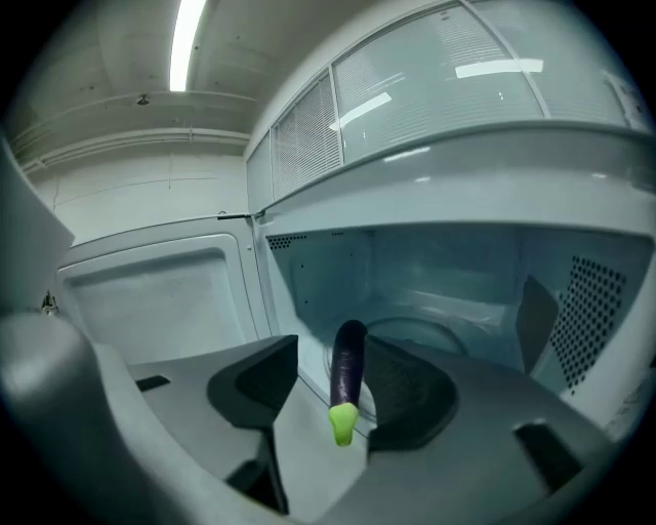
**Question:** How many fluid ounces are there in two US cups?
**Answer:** 16 fluid ounces.

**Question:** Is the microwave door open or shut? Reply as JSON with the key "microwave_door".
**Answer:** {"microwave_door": "open"}

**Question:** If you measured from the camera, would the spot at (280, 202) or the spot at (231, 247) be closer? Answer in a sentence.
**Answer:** Pretty sure it's the spot at (280, 202).

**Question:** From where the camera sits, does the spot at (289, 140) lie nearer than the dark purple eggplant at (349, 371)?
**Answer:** no

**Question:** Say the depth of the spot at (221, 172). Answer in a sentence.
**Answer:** The depth is 2.167 meters.

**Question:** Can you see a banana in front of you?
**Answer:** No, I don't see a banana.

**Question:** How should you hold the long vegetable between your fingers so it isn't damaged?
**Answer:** Gently but firmly, around its middle.

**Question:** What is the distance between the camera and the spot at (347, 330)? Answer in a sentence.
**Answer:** It's roughly 0.190 meters from the lens.

